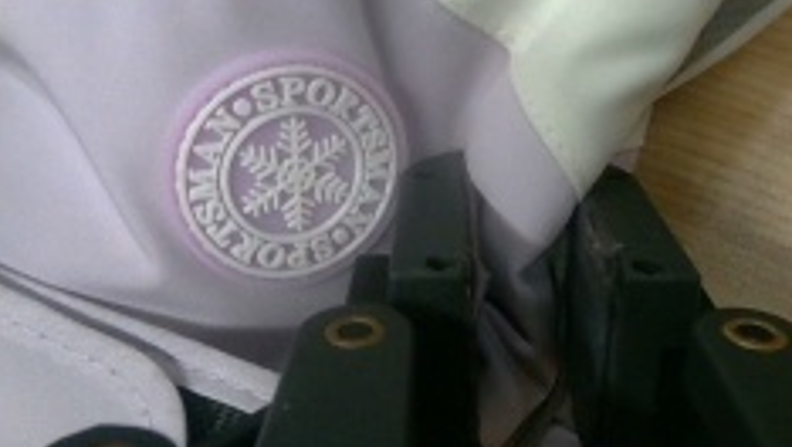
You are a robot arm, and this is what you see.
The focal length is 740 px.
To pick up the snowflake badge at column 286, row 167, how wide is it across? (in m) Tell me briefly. To fit around the snowflake badge at column 286, row 167, the fingers should spread 0.024 meters.
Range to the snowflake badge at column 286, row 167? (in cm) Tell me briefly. The range from the camera to the snowflake badge at column 286, row 167 is 8.5 centimeters.
